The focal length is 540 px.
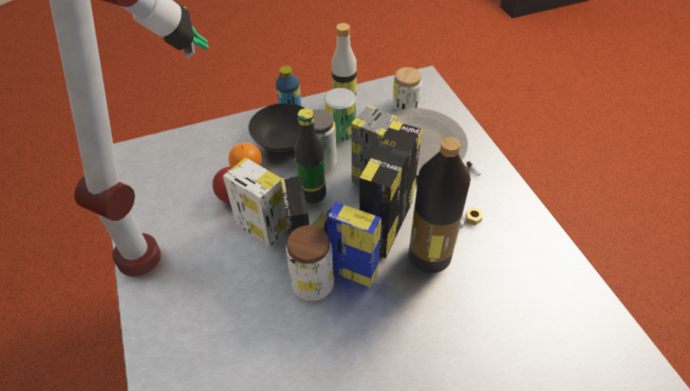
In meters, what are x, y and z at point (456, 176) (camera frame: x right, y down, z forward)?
(0.181, -0.030, 0.865)

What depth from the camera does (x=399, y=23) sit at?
2734mm

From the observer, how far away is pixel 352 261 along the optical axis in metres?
0.992

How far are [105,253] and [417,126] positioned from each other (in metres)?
1.182

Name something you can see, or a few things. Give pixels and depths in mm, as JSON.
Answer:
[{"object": "box", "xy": [391, 181], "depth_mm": 921}, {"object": "bottle", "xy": [288, 86], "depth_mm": 1295}]

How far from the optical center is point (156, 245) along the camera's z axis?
1.066m

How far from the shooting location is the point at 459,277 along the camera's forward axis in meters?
1.044

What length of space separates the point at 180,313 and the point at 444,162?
0.562 m

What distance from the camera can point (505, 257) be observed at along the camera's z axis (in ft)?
3.523

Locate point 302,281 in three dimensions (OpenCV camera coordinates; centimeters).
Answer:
(-7.7, 15.4, 96.1)

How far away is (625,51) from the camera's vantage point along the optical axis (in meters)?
2.550

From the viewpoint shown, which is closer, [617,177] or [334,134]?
[334,134]

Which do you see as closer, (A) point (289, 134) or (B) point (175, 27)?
(B) point (175, 27)

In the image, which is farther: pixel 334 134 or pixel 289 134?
pixel 289 134

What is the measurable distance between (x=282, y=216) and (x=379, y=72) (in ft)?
5.071

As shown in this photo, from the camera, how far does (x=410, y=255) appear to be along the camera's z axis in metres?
1.060

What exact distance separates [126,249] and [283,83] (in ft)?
1.755

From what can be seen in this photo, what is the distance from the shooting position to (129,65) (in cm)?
253.1
